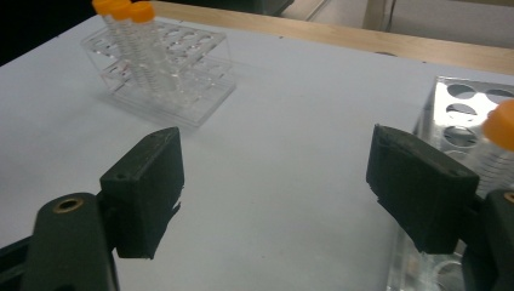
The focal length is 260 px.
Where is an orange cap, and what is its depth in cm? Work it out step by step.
Position in the image: (142, 15)
Edges: (131, 12), (154, 12)
Span in pixels = 154 - 131 = 23 px
True span ≈ 1.9 cm
Distance = focal length × true span / span in pixels = 260 × 1.9 / 23 = 21.5 cm
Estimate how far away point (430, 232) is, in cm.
7.5
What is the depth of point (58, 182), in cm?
26.4
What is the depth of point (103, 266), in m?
0.050
